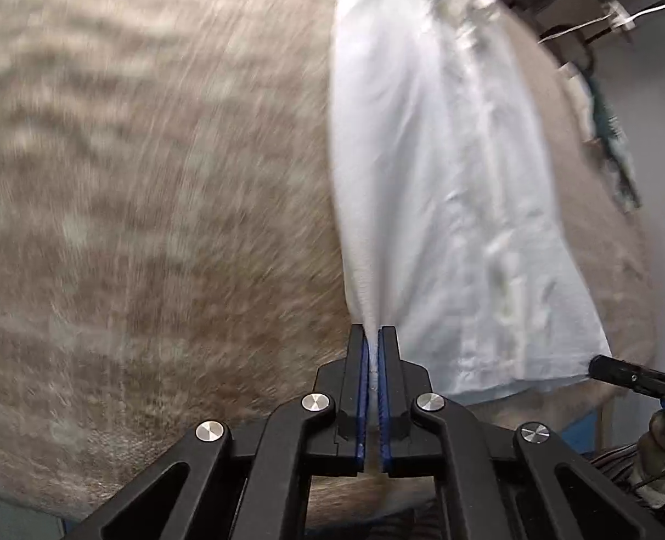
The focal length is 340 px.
Prompt: depth of pixel 311,389
In centimeters, please. No need to be exact. Answer in JSON.
Response: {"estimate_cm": 14}

Prompt: How far is it from pixel 316,278 over to pixel 311,389? In centimeters, please. No need to be exact. Answer in JSON.
Response: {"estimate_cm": 5}

Prompt: Judging by depth only, is pixel 187,506 nearer to the viewer than pixel 316,278? Answer in JSON.
Response: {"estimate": true}

Prompt: So how far away from us is pixel 543,51 in this picture? In centimeters, please. No need to be exact. Answer in JSON.
Response: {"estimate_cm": 47}

Prompt: For this image, determine the depth of pixel 302,410. In centimeters, please. No need to be exact. Answer in JSON.
Response: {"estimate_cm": 8}

Prompt: For pixel 543,66 and pixel 412,69, which is farther from the camera? Answer in JSON.
Response: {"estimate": "pixel 543,66"}

Prompt: how far apart pixel 302,410 and pixel 187,506
In centimeters, please. No need to be exact. Answer in JSON.
Response: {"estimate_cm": 4}

Prompt: Please give distance of pixel 412,69 from pixel 543,66. In centimeters, please. No need to be exact. Answer in JSON.
Response: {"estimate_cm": 42}

